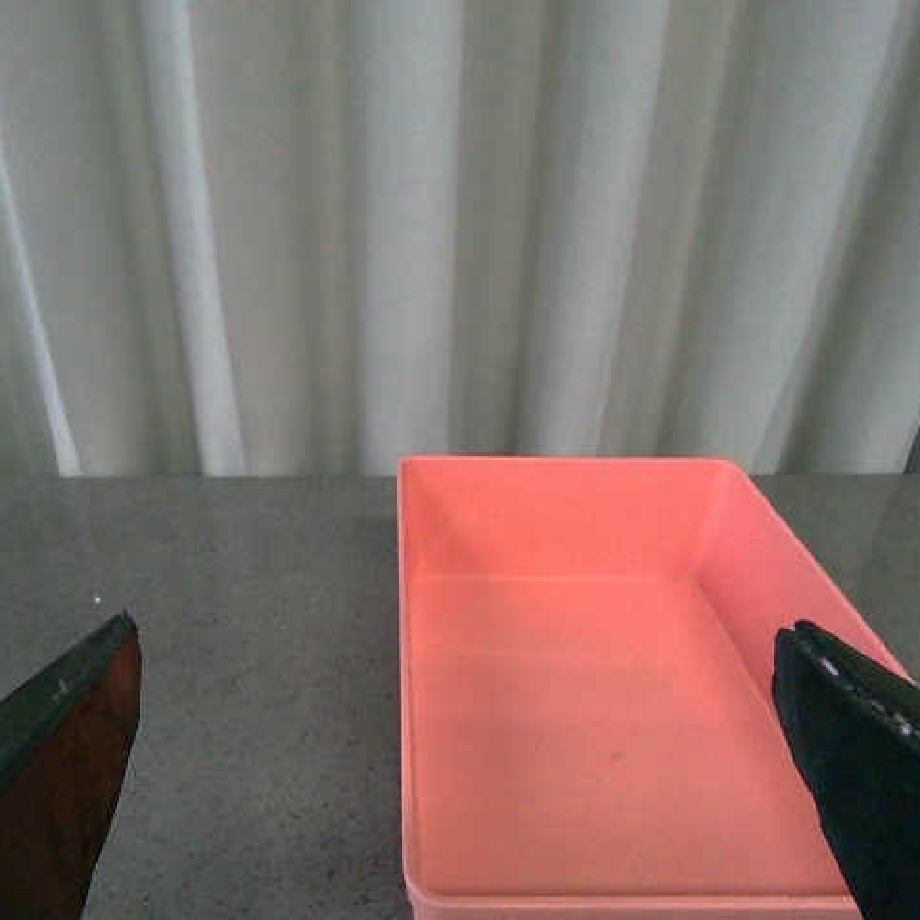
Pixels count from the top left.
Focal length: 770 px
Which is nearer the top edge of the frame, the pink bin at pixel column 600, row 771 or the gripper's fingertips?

the gripper's fingertips

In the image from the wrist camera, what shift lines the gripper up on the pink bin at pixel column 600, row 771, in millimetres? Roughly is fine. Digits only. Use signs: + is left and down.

-116, 295

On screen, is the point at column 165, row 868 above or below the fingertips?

below

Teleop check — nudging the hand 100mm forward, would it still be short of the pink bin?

yep

